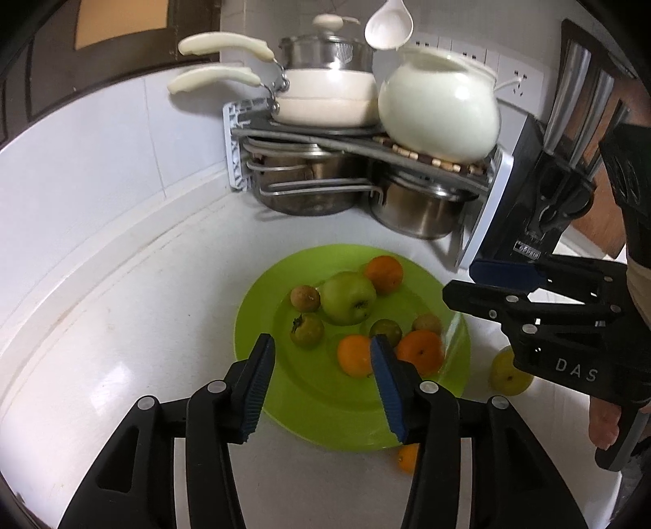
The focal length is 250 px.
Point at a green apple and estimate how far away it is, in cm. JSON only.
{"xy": [348, 297], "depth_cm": 20.7}
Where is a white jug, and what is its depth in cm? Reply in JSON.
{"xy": [439, 111], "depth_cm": 19.1}
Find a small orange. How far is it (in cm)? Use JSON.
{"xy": [406, 457], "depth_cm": 13.3}
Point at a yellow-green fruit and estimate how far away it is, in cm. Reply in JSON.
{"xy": [506, 372], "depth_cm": 16.8}
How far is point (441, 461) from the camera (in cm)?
4.5
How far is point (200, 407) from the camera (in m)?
0.06
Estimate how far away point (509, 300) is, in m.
0.10
